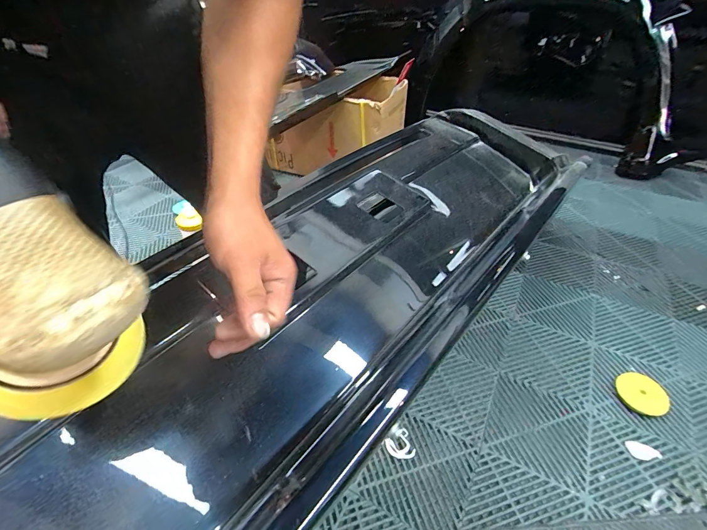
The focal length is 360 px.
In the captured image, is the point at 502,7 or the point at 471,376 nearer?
the point at 471,376

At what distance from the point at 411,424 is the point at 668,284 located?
977mm

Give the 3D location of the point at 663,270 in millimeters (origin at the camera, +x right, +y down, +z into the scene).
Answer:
(1033, 18, 1190)

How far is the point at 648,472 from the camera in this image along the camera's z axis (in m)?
0.699

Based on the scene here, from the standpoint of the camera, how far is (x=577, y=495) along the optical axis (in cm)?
67.8

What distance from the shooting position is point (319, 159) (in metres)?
1.518

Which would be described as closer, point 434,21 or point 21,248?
point 21,248

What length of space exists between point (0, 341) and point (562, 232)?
1483 millimetres

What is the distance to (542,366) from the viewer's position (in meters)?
0.888

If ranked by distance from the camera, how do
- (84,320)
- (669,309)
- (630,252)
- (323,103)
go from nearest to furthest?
(84,320) → (669,309) → (630,252) → (323,103)

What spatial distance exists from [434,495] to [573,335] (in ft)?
1.961

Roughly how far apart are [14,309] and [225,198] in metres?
0.149

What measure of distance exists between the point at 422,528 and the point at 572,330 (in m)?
0.671

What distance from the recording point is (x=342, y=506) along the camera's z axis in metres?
0.663

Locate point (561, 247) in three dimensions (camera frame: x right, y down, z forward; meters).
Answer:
(0.728, -0.060, 1.247)

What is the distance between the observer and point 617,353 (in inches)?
36.31

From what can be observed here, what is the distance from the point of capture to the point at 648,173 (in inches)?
62.68

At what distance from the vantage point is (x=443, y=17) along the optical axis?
201.7cm

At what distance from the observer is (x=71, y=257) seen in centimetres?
16.6

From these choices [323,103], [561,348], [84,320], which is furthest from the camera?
[323,103]

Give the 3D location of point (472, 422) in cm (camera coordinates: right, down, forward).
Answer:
(26.3, 34.7, 78.8)

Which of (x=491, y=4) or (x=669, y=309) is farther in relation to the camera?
(x=491, y=4)

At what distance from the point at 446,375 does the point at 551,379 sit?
24.8cm
